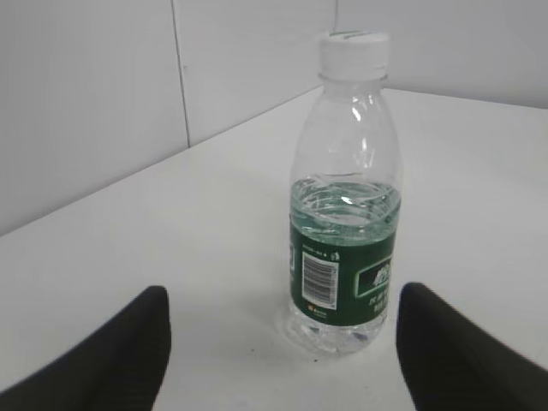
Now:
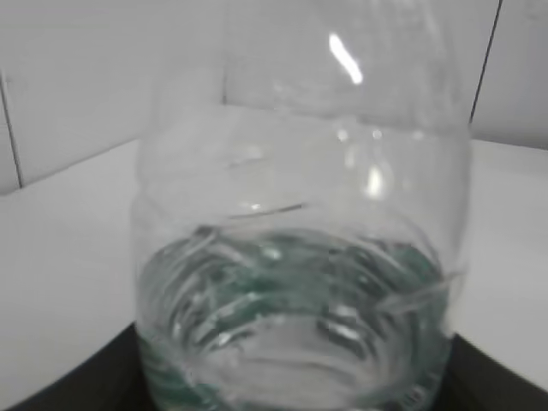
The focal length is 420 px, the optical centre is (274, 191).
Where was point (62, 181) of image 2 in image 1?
[216, 142]
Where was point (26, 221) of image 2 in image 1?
[197, 168]
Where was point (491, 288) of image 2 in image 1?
[542, 230]
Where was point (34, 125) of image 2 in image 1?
[198, 102]
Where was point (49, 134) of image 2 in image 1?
[206, 109]
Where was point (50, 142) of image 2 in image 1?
[206, 114]
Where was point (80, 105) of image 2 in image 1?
[226, 86]
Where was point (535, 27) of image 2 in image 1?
out of view
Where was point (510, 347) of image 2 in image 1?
[543, 267]
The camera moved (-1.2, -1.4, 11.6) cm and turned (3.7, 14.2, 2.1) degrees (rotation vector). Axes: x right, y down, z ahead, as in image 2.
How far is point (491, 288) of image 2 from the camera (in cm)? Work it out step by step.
Match in image 1: (542, 230)
Lens distortion: small
Corrected for the turn = (542, 230) rotated by (-3.7, -14.2, -2.1) degrees = (416, 245)
Shift in x = 416 - 491 = -75 px
Pixels from centre = 416 - 274 = 142 px
Depth = (focal length · move right - pixels from centre · move ahead) / shift = (420 · (-1.2) - 142 · 11.6) / (-75) = (-504 - 1647.2) / (-75) = -2151.2 / (-75) = 28.7 cm
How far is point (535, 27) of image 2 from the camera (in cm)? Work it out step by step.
Match in image 1: out of view, so can't triangulate
Estimated depth ≈ 58.5 cm
